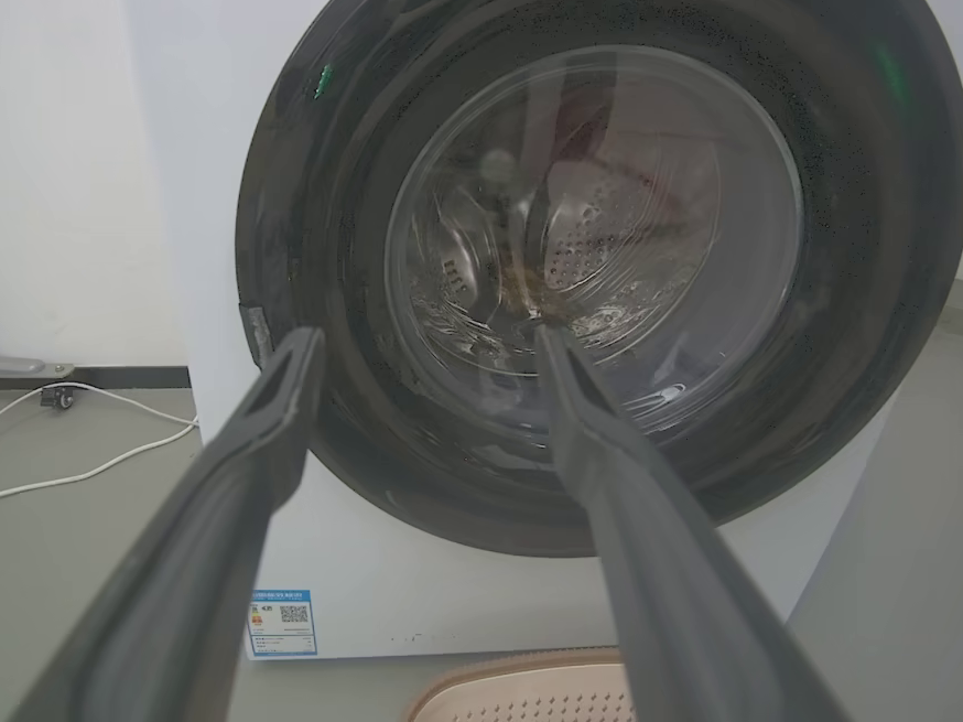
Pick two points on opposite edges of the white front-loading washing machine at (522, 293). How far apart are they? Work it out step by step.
Actual span ≈ 53.3 cm
Opposite edges: (181, 293), (945, 293)
Span in the image = 945 − 181 = 764 px
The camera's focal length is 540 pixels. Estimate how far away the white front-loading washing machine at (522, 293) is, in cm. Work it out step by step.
Depth = focal length × actual span / span in the image = 540 × 53.3 / 764 = 37.7 cm
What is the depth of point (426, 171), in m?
0.363
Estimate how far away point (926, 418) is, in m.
1.008
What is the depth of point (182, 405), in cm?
108.7
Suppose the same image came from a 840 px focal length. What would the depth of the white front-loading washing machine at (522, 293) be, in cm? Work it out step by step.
Depth = focal length × actual span / span in the image = 840 × 53.3 / 764 = 58.6 cm
